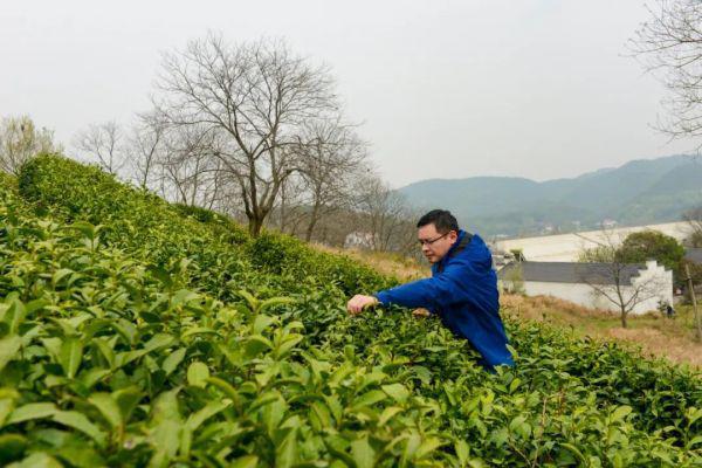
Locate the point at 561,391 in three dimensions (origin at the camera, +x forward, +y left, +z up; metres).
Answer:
(2.74, -1.21, -0.90)

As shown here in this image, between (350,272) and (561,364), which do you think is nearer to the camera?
(561,364)

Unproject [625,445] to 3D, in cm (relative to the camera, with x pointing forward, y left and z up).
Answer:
(187, -107, -83)

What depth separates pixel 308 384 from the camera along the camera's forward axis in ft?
4.38

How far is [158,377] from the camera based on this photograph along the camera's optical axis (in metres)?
1.19

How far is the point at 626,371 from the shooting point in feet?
12.3

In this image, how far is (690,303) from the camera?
55.1 m

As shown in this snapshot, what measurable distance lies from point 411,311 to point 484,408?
1.59m

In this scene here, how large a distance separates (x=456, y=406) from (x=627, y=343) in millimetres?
3394

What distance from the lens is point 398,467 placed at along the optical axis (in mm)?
1068

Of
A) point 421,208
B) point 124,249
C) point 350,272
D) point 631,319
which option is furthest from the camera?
point 421,208

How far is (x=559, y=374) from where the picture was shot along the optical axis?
9.84 ft

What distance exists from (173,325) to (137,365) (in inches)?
11.7

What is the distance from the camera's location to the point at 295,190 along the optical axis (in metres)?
35.3

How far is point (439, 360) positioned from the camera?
2.79 metres

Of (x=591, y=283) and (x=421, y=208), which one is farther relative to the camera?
(x=421, y=208)

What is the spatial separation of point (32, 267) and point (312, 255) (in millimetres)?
8351

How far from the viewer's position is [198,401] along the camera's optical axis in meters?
1.11

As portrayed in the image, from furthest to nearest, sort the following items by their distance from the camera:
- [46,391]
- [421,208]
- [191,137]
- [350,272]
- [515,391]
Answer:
[421,208], [191,137], [350,272], [515,391], [46,391]

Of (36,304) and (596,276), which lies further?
(596,276)

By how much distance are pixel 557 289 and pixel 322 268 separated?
64019 millimetres

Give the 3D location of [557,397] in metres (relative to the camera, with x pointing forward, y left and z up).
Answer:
(2.46, -1.07, -0.84)

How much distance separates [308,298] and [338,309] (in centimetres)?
25
